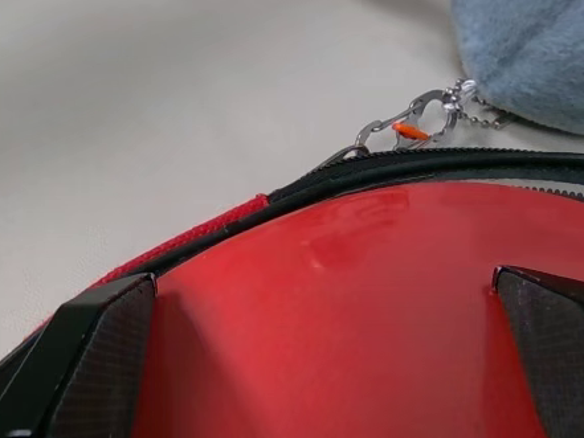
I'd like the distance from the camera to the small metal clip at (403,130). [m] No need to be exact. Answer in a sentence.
In camera coordinates, the small metal clip at (403,130) has a depth of 0.17 metres.

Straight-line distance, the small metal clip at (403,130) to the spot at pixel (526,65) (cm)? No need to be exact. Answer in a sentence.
The estimated distance from the spot at pixel (526,65) to the small metal clip at (403,130) is 4 centimetres.

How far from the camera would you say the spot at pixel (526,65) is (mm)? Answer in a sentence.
The z-distance from the camera to the spot at pixel (526,65) is 148 millimetres.

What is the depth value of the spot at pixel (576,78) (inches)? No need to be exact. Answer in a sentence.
The spot at pixel (576,78) has a depth from the camera of 6 inches.

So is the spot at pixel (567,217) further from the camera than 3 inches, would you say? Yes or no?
Yes.

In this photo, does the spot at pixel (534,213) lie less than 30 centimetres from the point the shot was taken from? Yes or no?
Yes.

